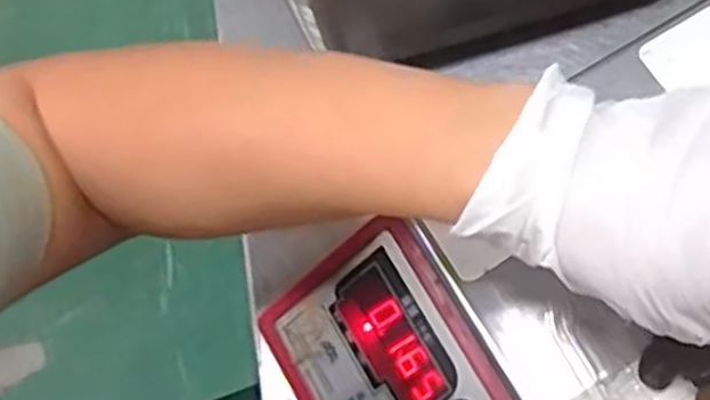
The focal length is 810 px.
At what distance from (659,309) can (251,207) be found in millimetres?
150

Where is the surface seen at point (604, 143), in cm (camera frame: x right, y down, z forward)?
(7.5, -1.6, 23.8)

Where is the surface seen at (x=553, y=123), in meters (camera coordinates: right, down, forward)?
(0.060, -0.023, 0.241)

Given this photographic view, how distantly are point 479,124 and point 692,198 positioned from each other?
7.0 centimetres

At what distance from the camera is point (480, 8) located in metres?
0.447

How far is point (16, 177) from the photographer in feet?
0.999

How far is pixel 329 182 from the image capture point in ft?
0.911

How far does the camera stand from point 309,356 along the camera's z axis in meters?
0.413

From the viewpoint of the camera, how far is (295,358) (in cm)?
41.8

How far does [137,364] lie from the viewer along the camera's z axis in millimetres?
1282

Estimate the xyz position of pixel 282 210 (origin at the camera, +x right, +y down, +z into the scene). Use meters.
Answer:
(-0.024, 0.003, 0.306)

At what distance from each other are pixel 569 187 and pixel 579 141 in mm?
15

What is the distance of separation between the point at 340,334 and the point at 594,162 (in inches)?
7.86

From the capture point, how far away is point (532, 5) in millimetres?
456

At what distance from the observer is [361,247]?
1.315 ft

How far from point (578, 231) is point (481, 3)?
0.779 ft

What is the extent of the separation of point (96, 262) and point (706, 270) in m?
1.039

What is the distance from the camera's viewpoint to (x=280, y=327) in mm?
424
